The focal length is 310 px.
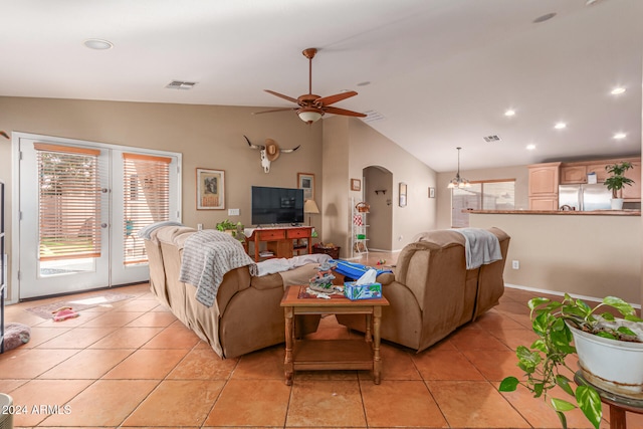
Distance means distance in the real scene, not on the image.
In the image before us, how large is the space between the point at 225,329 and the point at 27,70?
133 inches

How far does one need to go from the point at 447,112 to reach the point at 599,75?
6.94 feet

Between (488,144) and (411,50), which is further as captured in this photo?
(488,144)

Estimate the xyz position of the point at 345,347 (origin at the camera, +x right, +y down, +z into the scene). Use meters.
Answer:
(0.17, 0.95, 2.25)

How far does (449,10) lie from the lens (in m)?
2.84

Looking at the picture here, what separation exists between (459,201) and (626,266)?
5769mm

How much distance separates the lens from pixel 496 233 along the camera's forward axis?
129 inches

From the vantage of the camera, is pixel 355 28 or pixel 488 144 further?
pixel 488 144

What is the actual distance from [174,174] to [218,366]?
365cm

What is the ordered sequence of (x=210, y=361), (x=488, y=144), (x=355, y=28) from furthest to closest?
(x=488, y=144)
(x=355, y=28)
(x=210, y=361)

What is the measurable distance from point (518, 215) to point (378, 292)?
11.6 feet

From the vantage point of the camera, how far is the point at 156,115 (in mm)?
4844

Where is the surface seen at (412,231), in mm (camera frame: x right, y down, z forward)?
(2520, 473, 8664)

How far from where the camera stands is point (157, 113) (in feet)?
15.9

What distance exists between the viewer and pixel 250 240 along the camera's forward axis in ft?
18.3

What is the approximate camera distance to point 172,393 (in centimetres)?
195

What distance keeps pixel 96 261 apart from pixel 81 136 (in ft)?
5.71

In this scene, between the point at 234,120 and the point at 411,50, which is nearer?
the point at 411,50

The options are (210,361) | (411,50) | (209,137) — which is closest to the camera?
(210,361)

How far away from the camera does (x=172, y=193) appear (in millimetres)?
5039

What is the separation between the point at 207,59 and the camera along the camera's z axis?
3379 millimetres

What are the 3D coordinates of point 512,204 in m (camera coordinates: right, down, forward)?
(5.12, -0.27, 8.37)

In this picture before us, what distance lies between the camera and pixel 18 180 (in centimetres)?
381
